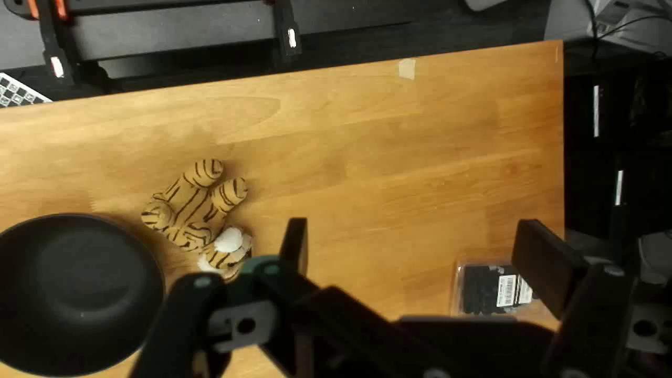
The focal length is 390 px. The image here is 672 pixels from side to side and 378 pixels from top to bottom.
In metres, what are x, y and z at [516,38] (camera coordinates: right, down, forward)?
(0.675, -0.576, 1.454)

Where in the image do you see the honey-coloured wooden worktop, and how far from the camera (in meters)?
(368,158), 0.506 meters

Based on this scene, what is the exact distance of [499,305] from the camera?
22.99 inches

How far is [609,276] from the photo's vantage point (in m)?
0.111

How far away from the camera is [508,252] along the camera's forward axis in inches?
23.52

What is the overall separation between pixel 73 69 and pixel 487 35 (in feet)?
4.590

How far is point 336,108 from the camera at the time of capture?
19.06 inches

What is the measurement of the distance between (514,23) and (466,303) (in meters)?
1.269

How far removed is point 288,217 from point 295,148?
3.43 inches

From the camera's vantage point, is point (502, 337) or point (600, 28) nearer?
point (502, 337)

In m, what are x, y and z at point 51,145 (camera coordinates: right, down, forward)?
(-0.303, -0.048, 0.410)

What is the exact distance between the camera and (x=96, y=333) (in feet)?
1.419

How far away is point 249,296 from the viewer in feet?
0.366

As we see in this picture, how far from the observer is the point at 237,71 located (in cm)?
103.0

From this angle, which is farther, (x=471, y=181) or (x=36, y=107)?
(x=471, y=181)

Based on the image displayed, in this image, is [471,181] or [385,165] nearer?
[385,165]

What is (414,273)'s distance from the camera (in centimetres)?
55.6

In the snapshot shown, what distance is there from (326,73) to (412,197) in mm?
202

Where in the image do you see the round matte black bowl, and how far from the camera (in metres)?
[79, 294], 0.436 metres
